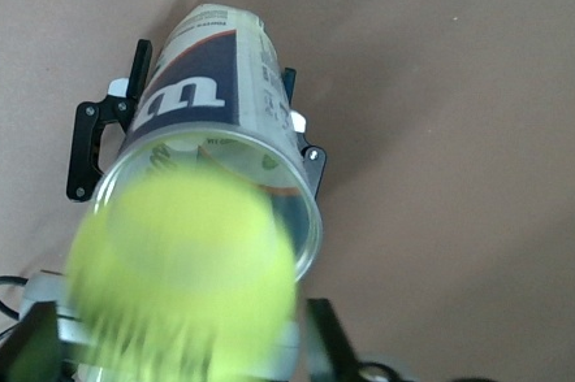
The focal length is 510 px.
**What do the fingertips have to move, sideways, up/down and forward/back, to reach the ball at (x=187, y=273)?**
3 mm right, 23 mm up, 21 mm back

